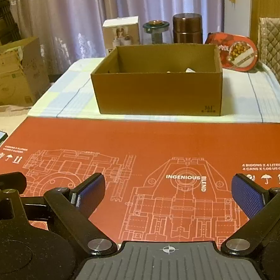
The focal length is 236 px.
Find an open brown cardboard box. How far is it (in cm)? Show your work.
Position in the image: (158, 93)
Endpoints: (90, 78), (222, 80)
Span in the image = sqrt((222 - 90)^2 + (80 - 78)^2) = 132 px
True span ≈ 32.7 cm
Distance from the camera = focal length * true span / span in the image = 236 * 32.7 / 132 = 58.5 cm
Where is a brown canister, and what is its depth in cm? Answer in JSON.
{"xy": [187, 27], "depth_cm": 77.8}
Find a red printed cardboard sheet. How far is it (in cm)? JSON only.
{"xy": [157, 151], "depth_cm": 51.6}
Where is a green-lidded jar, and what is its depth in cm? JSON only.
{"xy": [158, 30], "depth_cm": 80.2}
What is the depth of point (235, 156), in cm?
48.6
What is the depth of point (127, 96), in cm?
59.9
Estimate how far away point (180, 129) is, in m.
0.577
